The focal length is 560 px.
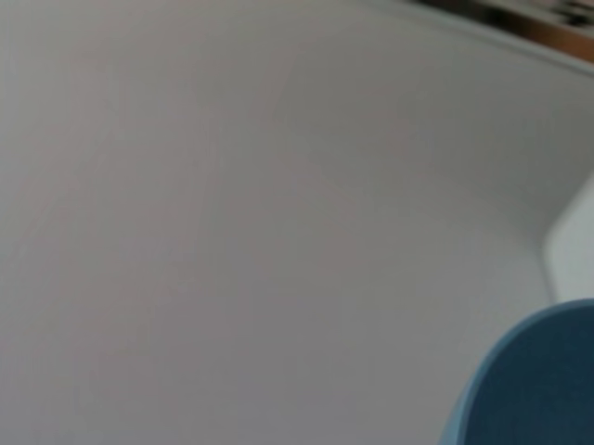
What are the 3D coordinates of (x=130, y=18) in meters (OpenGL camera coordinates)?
(-0.216, 0.280, -0.769)

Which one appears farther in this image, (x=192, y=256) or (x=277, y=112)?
(x=277, y=112)

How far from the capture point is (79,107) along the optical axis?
60.9 centimetres

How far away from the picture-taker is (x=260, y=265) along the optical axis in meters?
0.522

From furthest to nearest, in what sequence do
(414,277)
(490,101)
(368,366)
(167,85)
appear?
(490,101) → (167,85) → (414,277) → (368,366)

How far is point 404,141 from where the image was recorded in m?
0.750

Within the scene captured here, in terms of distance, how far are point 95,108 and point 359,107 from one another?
349mm

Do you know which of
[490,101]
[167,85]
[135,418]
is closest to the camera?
[135,418]

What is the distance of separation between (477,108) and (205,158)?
479mm

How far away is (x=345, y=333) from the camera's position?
49.8 centimetres

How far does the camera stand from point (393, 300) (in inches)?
21.35

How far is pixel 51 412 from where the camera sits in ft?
1.247

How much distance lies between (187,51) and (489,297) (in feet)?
1.595

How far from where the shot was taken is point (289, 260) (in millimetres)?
538

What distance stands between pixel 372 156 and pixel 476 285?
0.207 metres

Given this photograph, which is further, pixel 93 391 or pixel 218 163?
pixel 218 163

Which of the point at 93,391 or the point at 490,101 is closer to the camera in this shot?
the point at 93,391

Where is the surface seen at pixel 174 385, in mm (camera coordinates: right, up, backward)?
(-86, -118, -418)

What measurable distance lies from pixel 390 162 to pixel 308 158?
0.113 meters

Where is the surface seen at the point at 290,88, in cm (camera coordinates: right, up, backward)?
(0.0, 18.3, -75.9)

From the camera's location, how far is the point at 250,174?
609mm

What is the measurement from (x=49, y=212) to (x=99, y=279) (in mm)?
85

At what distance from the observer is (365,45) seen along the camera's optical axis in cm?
91.9
